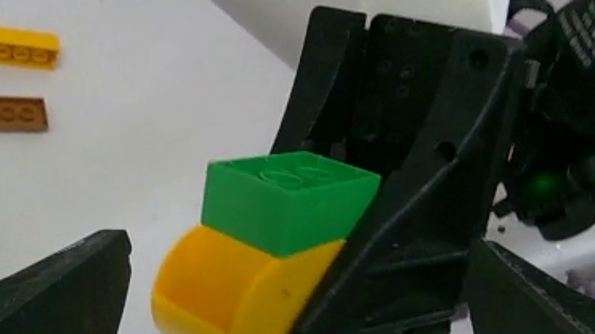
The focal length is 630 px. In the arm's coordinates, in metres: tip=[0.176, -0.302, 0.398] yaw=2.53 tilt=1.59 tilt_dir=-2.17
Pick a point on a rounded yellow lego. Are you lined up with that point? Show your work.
Rounded yellow lego: at (228, 301)
Where the gripper would land if it went straight down: (250, 294)
Error right in the picture: about -0.004 m
Error up in the picture: about -0.001 m
Picture right, in the arm's axes = (cos(yaw), sin(yaw)) = (cos(2.53), sin(2.53)) = (-0.819, 0.574)
Picture up, in the arm's axes = (-sin(yaw), cos(yaw)) = (-0.574, -0.819)
Move = error right * picture right + error up * picture up = -0.004 * (-0.819, 0.574) + (-0.001) * (-0.574, -0.819) = (0.004, -0.001) m
New position = tip + move = (0.176, -0.302) + (0.004, -0.001) = (0.180, -0.303) m
Length of the move = sqrt(0.004^2 + (-0.001)^2) = 0.004 m
Lined up (within 0.02 m)? 0.004 < 0.02, so yes
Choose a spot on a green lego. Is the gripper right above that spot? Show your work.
Green lego: at (289, 204)
Where the gripper would land if it went straight down: (250, 294)
Error right in the picture: about 0.001 m
Error up in the picture: about 0.019 m
Picture right, in the arm's axes = (cos(yaw), sin(yaw)) = (cos(2.53), sin(2.53)) = (-0.819, 0.574)
Picture up, in the arm's axes = (-sin(yaw), cos(yaw)) = (-0.574, -0.819)
Move = error right * picture right + error up * picture up = 0.001 * (-0.819, 0.574) + 0.019 * (-0.574, -0.819) = (-0.012, -0.015) m
New position = tip + move = (0.176, -0.302) + (-0.012, -0.015) = (0.164, -0.317) m
Length of the move = sqrt((-0.012)^2 + (-0.015)^2) = 0.019 m
Lined up (within 0.02 m)? 0.019 < 0.02, so yes
